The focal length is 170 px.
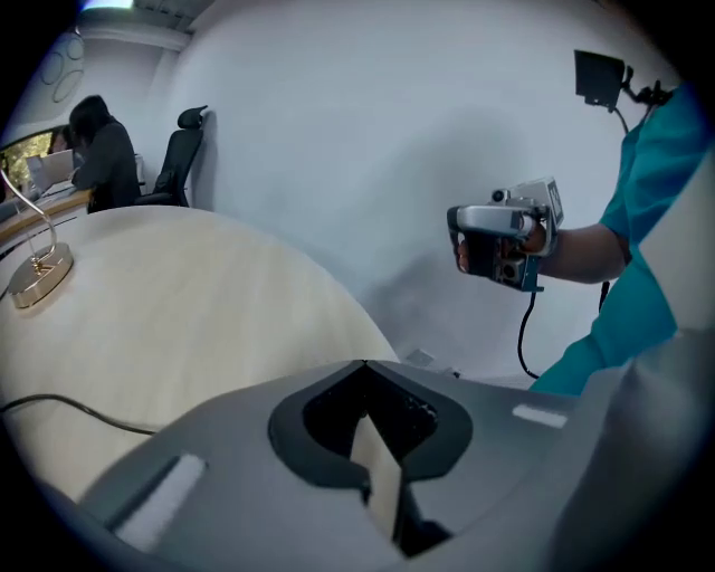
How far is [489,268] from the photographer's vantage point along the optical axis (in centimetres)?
16.0
